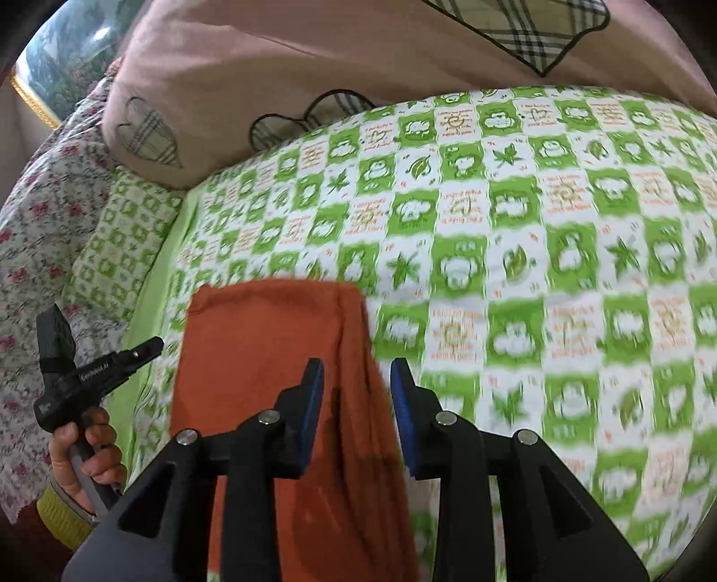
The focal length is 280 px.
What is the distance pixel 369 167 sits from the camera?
9.25 inches

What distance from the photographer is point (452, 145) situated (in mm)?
199

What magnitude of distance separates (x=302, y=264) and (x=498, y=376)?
0.178m

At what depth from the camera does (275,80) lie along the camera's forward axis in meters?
0.236

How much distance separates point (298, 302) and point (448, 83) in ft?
0.861

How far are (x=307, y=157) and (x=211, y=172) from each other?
0.833 ft

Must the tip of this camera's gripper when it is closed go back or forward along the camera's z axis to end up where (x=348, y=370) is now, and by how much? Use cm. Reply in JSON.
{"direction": "forward", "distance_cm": 2.6}

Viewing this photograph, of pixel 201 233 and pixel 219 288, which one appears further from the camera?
pixel 201 233

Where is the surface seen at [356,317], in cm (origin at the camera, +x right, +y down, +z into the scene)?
(0.1, 1.2, 17.0)

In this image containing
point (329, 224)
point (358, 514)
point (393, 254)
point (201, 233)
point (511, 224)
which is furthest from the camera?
point (201, 233)

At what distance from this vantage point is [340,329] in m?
0.168

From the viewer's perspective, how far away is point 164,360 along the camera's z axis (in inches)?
12.65

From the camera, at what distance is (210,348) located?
23.1 centimetres

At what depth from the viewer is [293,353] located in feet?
0.593

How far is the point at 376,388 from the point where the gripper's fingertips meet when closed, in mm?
36

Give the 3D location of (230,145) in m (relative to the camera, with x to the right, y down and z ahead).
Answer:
(-0.193, -0.235, 0.346)

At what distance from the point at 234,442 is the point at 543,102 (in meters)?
0.319

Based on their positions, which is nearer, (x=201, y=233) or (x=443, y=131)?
(x=443, y=131)

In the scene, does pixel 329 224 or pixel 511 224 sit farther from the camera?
pixel 329 224

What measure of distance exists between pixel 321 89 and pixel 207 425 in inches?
14.22

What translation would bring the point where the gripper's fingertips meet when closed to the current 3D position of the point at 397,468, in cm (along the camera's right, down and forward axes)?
(2.3, 6.4, 1.1)

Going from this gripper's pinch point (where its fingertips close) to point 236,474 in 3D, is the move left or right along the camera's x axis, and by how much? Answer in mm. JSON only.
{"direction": "left", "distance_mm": 31}

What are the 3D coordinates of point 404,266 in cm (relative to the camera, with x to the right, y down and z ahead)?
(3.4, -2.3, 19.2)

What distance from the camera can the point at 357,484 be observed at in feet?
0.415

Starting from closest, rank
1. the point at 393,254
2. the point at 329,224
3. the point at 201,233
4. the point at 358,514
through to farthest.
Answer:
the point at 358,514 → the point at 393,254 → the point at 329,224 → the point at 201,233

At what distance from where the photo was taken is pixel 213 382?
0.214 meters

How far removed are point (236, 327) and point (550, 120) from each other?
0.330 meters
